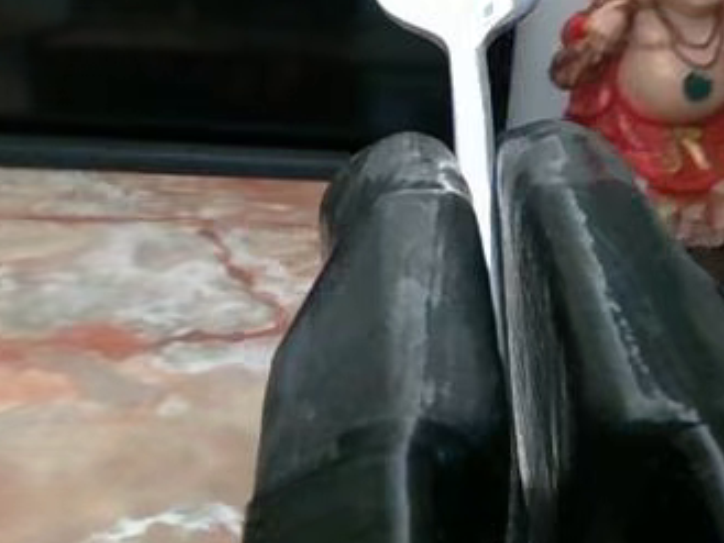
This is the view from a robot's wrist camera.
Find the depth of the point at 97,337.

21.4 inches.

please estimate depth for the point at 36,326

21.9 inches.

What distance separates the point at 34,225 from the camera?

28.9 inches.

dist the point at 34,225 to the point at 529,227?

28.3 inches.

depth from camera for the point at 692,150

48.4 inches.

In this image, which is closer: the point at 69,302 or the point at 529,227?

The point at 529,227.

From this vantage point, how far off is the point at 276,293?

24.4 inches.

